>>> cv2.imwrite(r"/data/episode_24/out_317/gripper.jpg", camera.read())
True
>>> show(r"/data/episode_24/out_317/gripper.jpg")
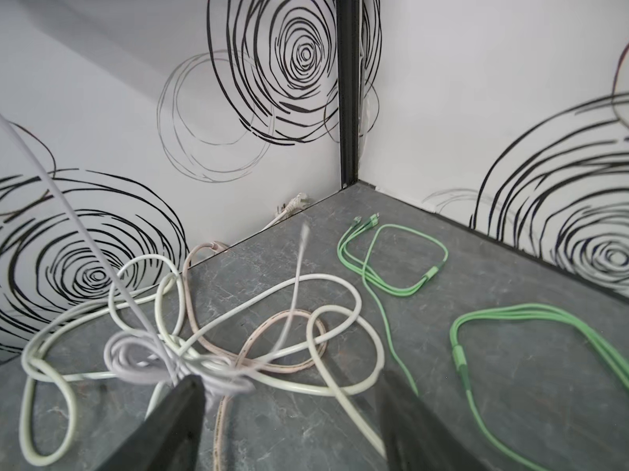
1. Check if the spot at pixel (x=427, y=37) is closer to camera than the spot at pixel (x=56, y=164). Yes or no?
no
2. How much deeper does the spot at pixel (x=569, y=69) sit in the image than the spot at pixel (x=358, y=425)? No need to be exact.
101 millimeters
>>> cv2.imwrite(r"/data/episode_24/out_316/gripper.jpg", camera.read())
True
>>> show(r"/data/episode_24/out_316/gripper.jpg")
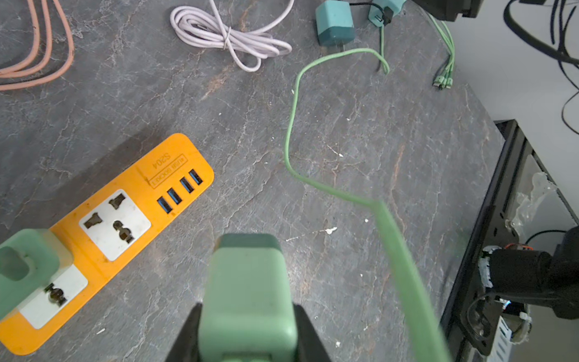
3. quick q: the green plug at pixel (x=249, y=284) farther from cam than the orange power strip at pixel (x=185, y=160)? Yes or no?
no
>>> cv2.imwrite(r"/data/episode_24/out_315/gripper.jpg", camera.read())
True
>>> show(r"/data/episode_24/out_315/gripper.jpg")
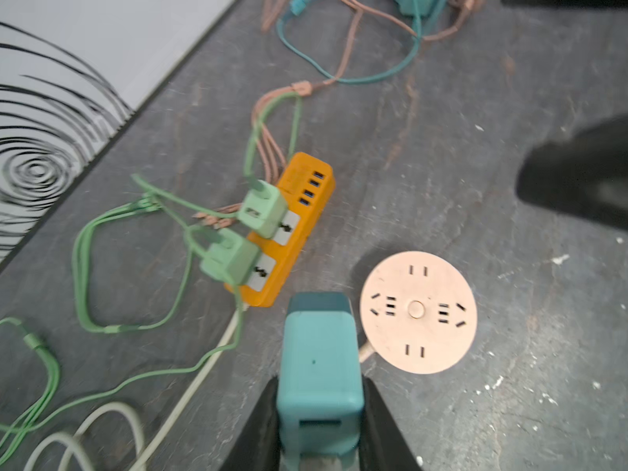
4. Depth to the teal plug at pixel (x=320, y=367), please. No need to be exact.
80 millimeters
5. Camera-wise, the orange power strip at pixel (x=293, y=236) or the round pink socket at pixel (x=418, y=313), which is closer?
the round pink socket
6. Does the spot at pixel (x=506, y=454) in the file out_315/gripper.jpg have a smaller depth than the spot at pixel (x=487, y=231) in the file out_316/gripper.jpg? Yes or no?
yes
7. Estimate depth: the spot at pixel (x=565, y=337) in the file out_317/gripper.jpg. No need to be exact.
304 millimeters
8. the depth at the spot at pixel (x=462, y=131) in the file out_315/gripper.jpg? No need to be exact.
294 millimeters
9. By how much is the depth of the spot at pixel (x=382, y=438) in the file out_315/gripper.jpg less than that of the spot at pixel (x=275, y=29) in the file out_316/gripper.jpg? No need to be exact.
255 millimeters
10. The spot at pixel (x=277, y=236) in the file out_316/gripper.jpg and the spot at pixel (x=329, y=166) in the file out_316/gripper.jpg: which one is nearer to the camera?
the spot at pixel (x=277, y=236) in the file out_316/gripper.jpg
